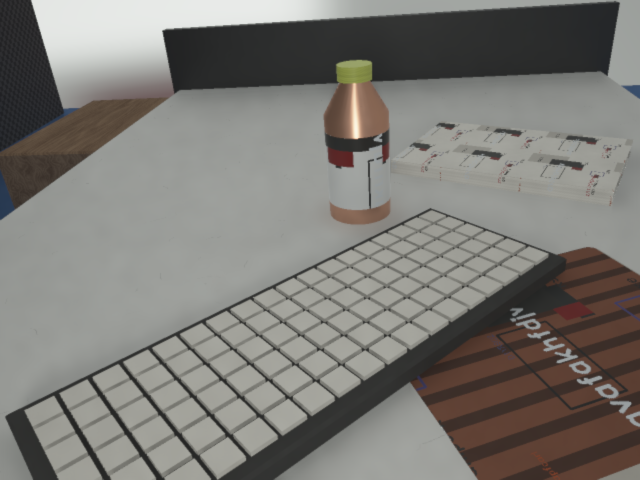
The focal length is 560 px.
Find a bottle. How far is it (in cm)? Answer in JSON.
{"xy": [357, 147], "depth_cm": 48.0}
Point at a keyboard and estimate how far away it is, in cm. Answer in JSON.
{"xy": [284, 360], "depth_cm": 33.0}
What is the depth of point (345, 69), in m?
0.465
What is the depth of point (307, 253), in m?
0.475
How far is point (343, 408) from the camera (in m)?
0.297
